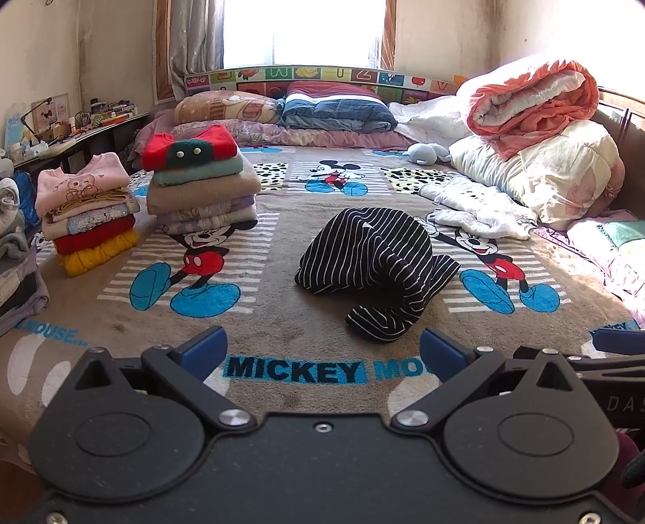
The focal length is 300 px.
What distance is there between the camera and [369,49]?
1.54 metres

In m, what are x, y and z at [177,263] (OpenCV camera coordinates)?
(-0.275, 0.006, 0.519)

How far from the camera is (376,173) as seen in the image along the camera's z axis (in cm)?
100.1

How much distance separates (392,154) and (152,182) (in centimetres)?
102.3

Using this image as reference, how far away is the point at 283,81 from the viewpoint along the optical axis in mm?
1573

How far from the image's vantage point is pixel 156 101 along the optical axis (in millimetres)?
1600

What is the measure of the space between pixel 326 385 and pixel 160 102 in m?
2.07

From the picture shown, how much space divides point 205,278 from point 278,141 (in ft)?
3.36

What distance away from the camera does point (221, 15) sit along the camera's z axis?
128.6 cm

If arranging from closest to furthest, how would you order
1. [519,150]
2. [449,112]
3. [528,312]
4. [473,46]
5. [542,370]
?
[542,370] < [528,312] < [519,150] < [449,112] < [473,46]

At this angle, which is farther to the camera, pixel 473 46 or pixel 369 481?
pixel 473 46

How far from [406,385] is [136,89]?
7.452ft

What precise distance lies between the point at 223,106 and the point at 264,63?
1.738ft

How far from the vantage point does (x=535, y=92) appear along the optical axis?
71.3 cm

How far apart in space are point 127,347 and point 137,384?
1.146 feet

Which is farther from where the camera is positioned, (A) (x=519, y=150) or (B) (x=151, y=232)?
(A) (x=519, y=150)

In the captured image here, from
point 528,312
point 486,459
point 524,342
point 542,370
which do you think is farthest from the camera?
point 528,312

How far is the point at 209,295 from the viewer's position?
0.45 m

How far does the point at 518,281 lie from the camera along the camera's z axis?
0.50 meters

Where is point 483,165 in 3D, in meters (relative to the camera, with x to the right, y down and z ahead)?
(0.579, -0.345, 0.942)

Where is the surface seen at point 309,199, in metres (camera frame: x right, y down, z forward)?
(-0.037, -0.159, 0.784)

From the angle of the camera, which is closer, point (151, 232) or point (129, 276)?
point (129, 276)

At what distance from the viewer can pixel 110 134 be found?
1.63 metres
